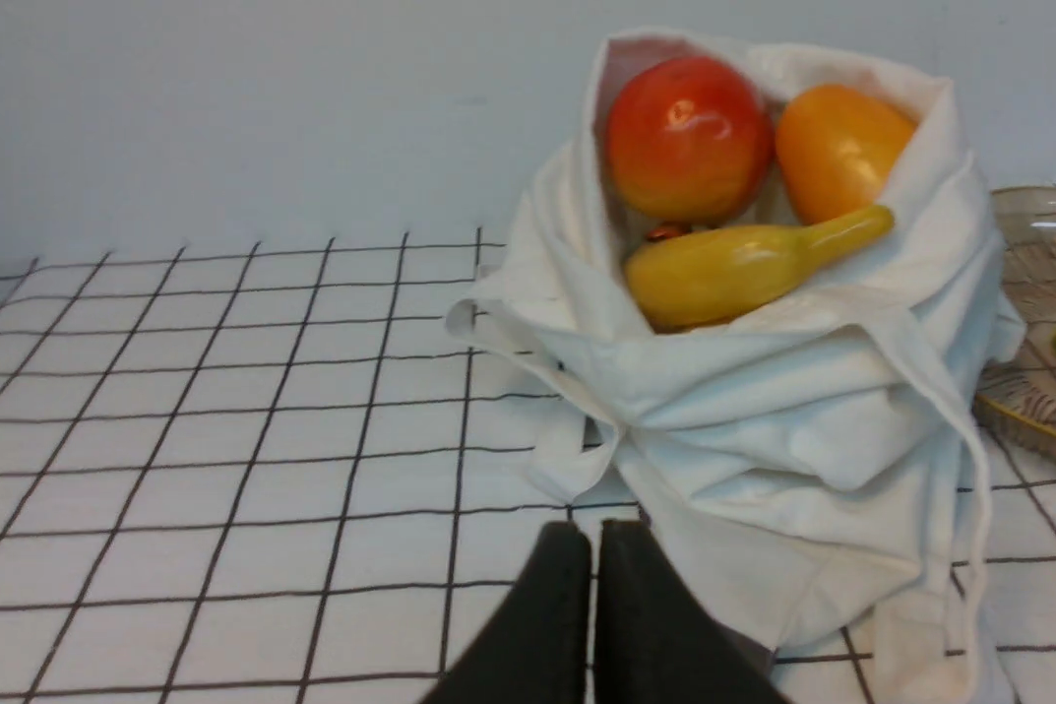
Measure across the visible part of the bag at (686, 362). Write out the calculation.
True span ~ 19.2 cm
Edge pixels: (491, 352), (976, 378)
Apparent span = sqrt((976 - 491)**2 + (378 - 352)**2) = 486 px
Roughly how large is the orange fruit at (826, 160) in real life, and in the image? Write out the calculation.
True span ~ 5.6 cm
Edge pixels: (796, 215), (864, 94)
Apparent span = sqrt((864 - 796)**2 + (215 - 94)**2) = 139 px
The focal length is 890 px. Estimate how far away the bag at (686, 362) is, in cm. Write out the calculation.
Depth = focal length * true span / apparent span = 890 * 19.2 / 486 = 35.2 cm
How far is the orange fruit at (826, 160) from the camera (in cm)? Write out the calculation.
Depth = focal length * true span / apparent span = 890 * 5.6 / 139 = 35.9 cm
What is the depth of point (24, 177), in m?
0.526
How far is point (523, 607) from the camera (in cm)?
9.0
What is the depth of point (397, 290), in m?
0.518
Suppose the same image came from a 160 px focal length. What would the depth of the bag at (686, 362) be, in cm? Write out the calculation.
Depth = focal length * true span / apparent span = 160 * 19.2 / 486 = 6.3 cm
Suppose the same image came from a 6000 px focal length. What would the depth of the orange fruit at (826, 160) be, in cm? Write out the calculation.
Depth = focal length * true span / apparent span = 6000 * 5.6 / 139 = 241.7 cm
